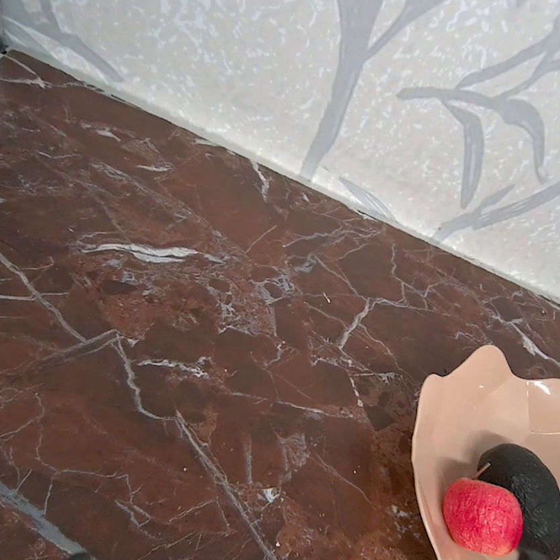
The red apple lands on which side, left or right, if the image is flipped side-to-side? Left.
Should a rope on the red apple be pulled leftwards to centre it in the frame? Yes.
